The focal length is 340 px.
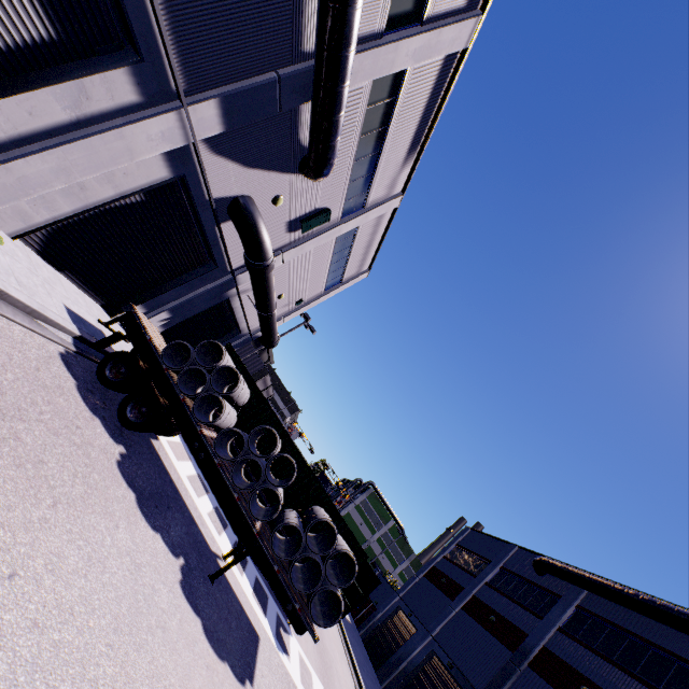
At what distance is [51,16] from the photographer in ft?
19.4

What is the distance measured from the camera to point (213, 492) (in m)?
9.20

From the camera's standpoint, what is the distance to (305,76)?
913 centimetres

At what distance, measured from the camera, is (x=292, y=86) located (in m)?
9.15

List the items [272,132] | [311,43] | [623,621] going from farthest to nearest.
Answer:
[623,621], [272,132], [311,43]

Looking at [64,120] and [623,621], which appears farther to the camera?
[623,621]

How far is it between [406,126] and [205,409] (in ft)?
43.2

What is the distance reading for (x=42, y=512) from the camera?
15.1 feet

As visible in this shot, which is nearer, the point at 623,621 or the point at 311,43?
the point at 311,43

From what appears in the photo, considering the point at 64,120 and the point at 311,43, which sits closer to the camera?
the point at 64,120

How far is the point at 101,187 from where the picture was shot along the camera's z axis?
8.64 metres

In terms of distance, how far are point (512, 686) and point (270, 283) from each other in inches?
995

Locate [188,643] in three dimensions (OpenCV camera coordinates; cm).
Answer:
(-272, 522, 602)

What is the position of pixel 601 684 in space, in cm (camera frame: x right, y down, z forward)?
(1231, 1628, 1652)

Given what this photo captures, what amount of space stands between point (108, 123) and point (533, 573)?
3423cm

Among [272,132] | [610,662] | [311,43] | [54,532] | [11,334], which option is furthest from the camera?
[610,662]

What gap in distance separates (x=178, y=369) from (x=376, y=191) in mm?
12641

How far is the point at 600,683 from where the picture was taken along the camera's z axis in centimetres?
1659

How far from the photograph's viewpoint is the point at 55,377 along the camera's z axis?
7.07 m

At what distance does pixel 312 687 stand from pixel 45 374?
40.2 ft

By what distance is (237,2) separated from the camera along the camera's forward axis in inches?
277

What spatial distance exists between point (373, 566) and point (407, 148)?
78.9 meters

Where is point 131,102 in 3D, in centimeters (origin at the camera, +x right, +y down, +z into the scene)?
(-460, -523, 745)
